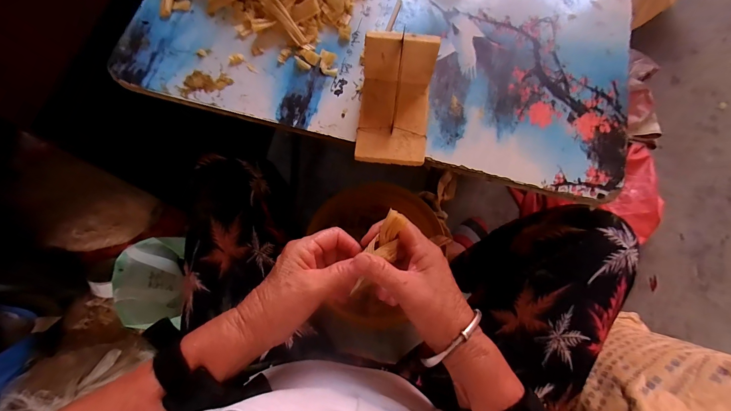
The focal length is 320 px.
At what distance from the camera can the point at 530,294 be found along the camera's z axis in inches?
14.06

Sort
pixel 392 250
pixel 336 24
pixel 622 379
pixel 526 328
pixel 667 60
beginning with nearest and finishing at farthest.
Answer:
pixel 392 250 < pixel 526 328 < pixel 336 24 < pixel 622 379 < pixel 667 60

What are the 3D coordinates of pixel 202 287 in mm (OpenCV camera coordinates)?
(-192, 97, 380)

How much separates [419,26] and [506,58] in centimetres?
11.3

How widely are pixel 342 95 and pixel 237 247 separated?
226 mm

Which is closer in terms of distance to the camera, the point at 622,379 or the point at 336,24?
the point at 336,24

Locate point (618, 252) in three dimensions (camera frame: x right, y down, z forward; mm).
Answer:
(269, 50, 342)

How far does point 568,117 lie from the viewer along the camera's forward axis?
36.7 cm

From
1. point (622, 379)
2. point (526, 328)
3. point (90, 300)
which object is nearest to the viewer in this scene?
point (526, 328)

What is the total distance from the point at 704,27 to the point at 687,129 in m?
0.481

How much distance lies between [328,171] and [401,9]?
1.590ft

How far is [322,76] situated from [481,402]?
14.22 inches

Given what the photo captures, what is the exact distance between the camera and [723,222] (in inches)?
31.80

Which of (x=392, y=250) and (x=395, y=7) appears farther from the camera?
(x=395, y=7)

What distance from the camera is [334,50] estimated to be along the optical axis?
0.384 metres

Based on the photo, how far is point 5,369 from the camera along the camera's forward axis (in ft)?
1.667

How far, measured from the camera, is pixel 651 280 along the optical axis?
0.780 meters

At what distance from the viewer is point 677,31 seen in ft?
3.541

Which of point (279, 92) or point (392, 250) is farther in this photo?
point (279, 92)

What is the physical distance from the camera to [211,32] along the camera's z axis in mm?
389

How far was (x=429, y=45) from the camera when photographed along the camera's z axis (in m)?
0.316

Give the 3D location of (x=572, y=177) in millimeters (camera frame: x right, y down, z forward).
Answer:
(223, -30, 347)

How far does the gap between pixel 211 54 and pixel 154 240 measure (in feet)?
1.299
